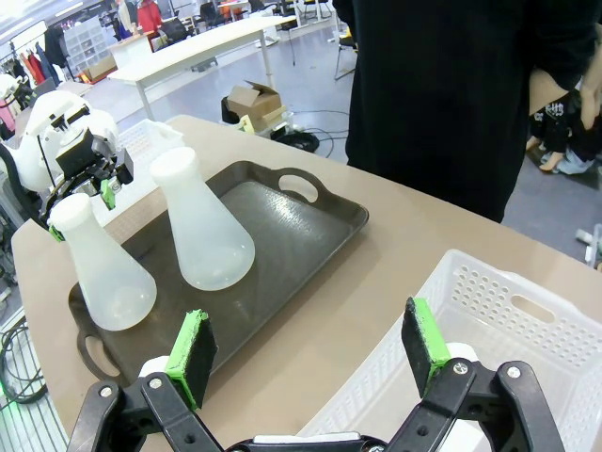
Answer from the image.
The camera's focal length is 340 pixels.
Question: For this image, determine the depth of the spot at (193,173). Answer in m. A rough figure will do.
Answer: about 0.33 m

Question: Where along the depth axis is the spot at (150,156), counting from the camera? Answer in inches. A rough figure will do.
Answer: about 29 in

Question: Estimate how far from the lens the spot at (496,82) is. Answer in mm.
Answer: about 385 mm

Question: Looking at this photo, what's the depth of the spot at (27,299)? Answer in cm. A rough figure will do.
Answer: about 48 cm

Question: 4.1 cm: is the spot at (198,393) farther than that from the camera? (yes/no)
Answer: yes

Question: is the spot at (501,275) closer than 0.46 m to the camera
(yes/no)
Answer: yes

